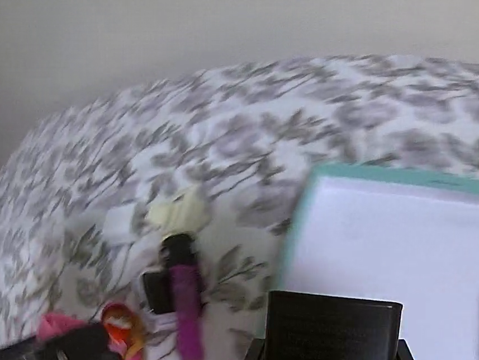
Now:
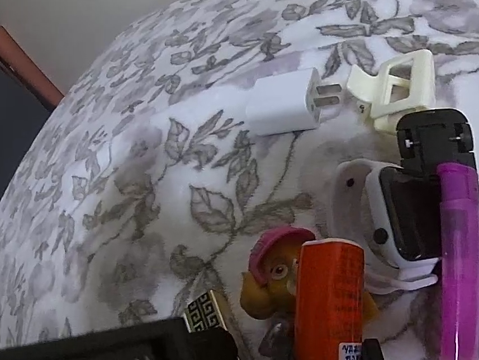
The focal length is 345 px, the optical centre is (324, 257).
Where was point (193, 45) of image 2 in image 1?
[79, 162]
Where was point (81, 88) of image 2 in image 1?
[1, 183]
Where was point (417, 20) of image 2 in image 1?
[210, 147]
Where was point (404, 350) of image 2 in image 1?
out of view
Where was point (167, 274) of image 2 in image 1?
hidden
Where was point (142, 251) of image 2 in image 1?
hidden
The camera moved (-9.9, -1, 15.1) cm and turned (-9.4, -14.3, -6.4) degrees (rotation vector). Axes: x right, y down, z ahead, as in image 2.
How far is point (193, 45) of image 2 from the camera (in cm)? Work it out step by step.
Same point in image 1: (79, 162)
Lens distortion: too large to triangulate
Estimated depth ≈ 34.1 cm
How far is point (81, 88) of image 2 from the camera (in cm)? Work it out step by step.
Same point in image 1: (1, 183)
Lens distortion: too large to triangulate
Estimated depth ≈ 47.6 cm
